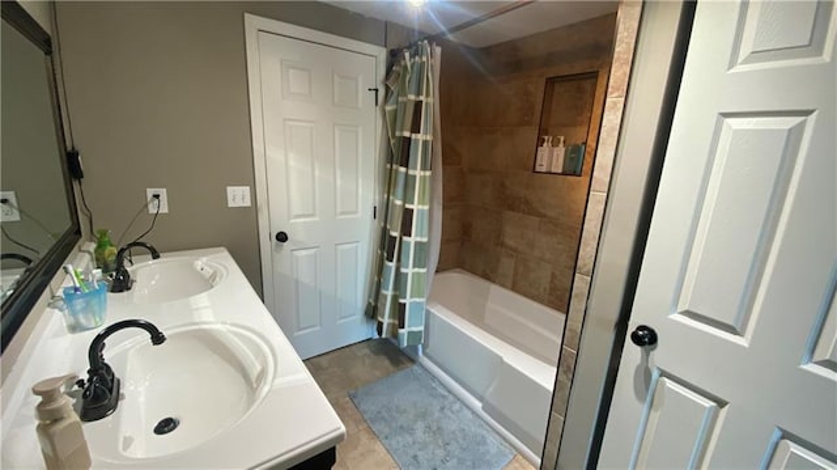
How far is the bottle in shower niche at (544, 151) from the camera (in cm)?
230.9
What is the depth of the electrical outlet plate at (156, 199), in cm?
166.3
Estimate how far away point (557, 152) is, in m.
2.234
